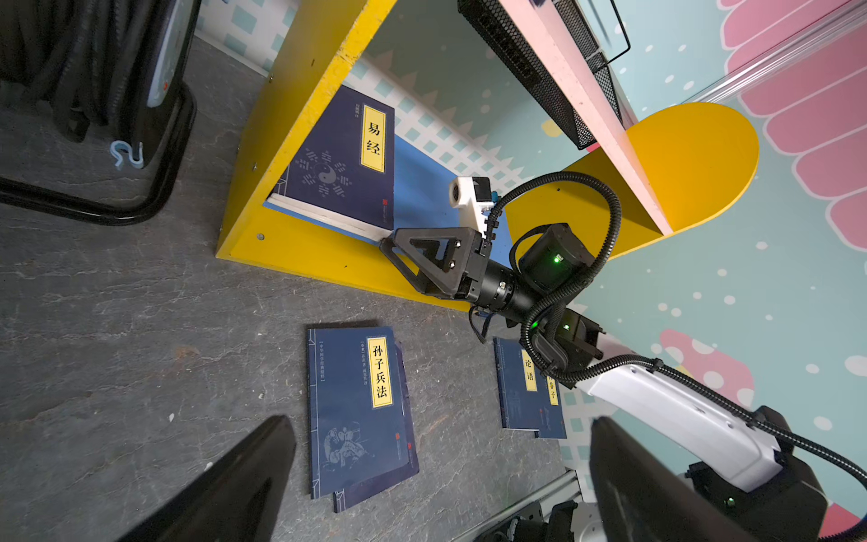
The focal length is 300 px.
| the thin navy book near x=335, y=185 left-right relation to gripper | left |
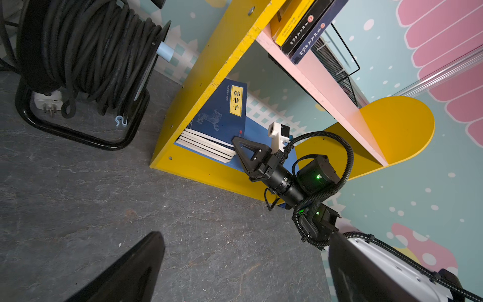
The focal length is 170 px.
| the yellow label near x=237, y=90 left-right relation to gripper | left |
